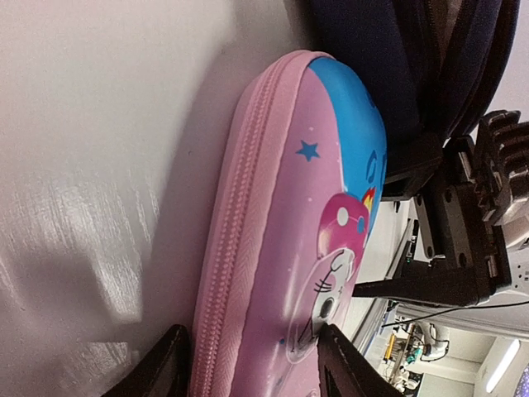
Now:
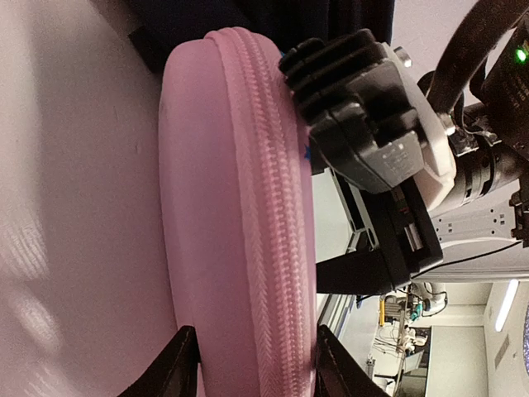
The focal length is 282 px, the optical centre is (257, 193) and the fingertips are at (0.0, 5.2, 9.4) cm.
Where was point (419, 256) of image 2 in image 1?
[496, 281]
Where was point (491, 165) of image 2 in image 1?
out of view
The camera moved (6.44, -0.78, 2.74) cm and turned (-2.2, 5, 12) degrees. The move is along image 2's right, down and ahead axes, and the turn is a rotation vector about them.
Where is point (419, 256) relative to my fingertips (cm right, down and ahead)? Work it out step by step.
Match in image 1: (496, 281)
Lens distortion: too large to triangulate
Depth: about 11.0 cm
Right of the camera: about 7.3 cm
Down from the camera: about 2.8 cm
From the fingertips = (right, down, depth) - fingertips = (7.3, 2.8, 11.0) - (0.0, 5.2, 9.4) = (7.3, -2.4, 1.6) cm
Is that point where the fingertips would close? no
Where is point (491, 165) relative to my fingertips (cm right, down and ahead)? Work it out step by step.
Match in image 1: out of view, so can't triangulate
Depth: about 12.3 cm
Right of the camera: about 13.5 cm
Down from the camera: about -1.6 cm
From the fingertips = (right, down, depth) - fingertips = (13.5, -1.6, 12.3) - (0.0, 5.2, 9.4) = (13.5, -6.8, 2.9) cm
Is that point where the fingertips would close? no
